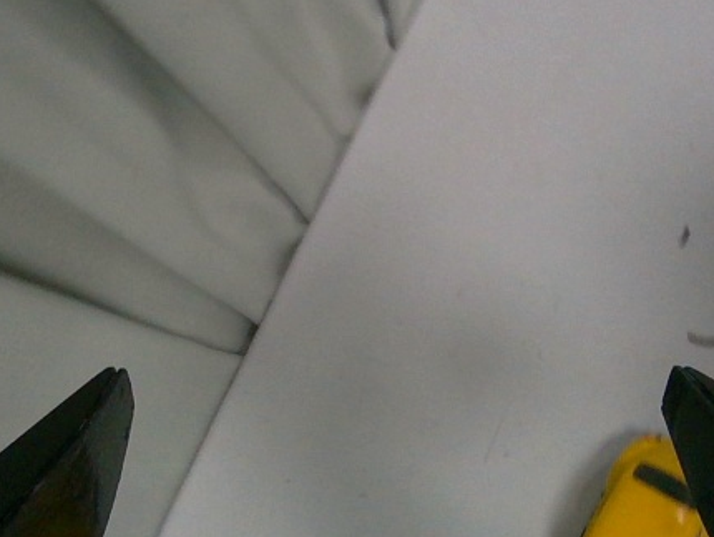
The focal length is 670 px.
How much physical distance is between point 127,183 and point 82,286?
0.177 ft

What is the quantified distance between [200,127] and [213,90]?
2.5cm

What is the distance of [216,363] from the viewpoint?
39.9 centimetres

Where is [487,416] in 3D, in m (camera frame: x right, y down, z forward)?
(0.067, 0.076, 0.350)

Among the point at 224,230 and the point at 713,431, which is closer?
the point at 713,431

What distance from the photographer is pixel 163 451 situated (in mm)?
380

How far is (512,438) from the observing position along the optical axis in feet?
1.121

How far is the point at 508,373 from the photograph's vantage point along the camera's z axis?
35.3 centimetres

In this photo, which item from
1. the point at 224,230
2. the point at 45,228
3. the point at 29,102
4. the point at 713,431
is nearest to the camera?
the point at 713,431

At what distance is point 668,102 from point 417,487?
0.246 meters

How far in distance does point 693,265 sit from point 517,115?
0.133m

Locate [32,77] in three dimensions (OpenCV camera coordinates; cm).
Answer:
(-11.4, -6.7, 22.4)

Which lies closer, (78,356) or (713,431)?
(713,431)

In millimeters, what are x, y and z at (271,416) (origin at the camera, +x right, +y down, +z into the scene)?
(-52, 88, 402)

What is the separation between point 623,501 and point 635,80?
0.746 ft

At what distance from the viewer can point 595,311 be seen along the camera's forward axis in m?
0.344

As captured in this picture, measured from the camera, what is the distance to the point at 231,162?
0.346 meters

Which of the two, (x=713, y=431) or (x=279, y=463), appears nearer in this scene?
(x=713, y=431)

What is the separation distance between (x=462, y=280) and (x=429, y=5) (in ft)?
0.669

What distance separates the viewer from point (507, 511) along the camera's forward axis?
332 millimetres

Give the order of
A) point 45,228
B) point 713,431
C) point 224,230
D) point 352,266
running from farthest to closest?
point 352,266
point 224,230
point 45,228
point 713,431

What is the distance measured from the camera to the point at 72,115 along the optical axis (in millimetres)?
242

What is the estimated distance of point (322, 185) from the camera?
43.4 cm
